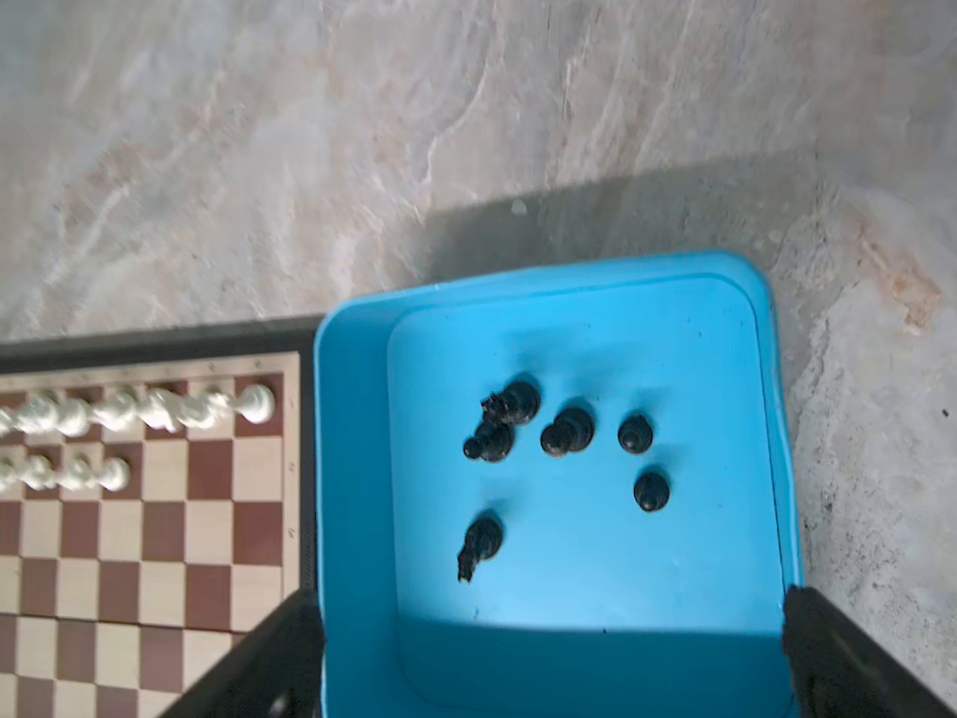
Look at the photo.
- Which side of the fingers is the small black pawn at (566, 436) on, and how far over (inches)?
- 0.4 inches right or so.
- In gripper coordinates, how is the blue tray at (601, 649) offset from the fingertips (inches)?
- You'd move 1.0 inches right, 5.5 inches down and 3.3 inches forward.
- What is the depth value of the small black pawn at (566, 436) (inches)?
- Approximately 8.6 inches.
